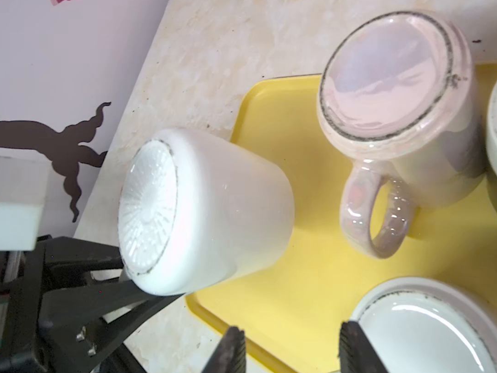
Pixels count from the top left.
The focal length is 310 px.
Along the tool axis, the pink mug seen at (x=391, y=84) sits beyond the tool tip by 9.7 cm.
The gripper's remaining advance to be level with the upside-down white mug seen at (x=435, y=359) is 2.7 cm.
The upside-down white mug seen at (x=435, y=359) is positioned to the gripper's right.
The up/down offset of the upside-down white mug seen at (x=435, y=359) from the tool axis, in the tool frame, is 5.3 cm down.
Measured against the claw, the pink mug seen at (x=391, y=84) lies right.
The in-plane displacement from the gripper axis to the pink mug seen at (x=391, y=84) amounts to 5.4 cm right and 5.0 cm up.
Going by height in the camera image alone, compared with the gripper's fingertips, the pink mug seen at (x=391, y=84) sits higher.
